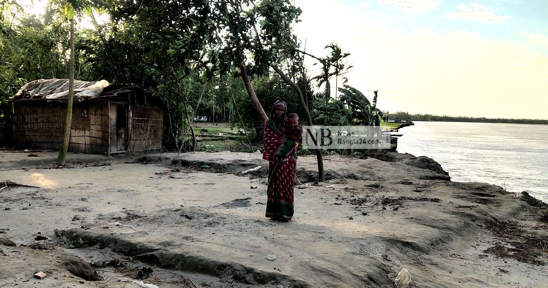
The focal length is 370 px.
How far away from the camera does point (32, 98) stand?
15.2 meters

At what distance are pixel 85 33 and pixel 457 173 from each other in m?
18.8

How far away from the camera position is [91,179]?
984cm

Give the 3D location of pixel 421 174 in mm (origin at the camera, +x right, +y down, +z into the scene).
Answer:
(4938, 1030, 12484)

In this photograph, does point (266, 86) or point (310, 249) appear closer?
point (310, 249)

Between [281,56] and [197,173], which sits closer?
[281,56]

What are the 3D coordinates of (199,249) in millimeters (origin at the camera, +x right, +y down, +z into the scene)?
(-857, 1213, 4285)

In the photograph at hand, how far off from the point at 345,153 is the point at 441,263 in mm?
14999

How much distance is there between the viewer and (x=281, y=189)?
565 cm

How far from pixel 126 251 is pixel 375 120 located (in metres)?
19.1

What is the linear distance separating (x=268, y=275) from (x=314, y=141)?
5022mm

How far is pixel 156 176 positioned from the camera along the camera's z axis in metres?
10.9

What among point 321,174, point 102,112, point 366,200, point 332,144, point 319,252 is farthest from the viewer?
point 332,144

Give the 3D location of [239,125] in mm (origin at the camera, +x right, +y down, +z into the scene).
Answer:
(-2583, -1352, 27984)

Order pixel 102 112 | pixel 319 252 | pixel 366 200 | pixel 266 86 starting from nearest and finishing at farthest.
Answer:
pixel 319 252 < pixel 366 200 < pixel 102 112 < pixel 266 86

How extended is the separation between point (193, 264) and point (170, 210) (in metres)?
2.58

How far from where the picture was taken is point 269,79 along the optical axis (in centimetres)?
2516

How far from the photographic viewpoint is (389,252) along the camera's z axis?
4711 millimetres

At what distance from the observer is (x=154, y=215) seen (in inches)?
237

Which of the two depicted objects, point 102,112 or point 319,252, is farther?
point 102,112

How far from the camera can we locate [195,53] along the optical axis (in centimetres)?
836

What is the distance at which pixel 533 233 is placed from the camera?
6.49 metres

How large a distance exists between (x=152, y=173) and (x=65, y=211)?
5237 millimetres
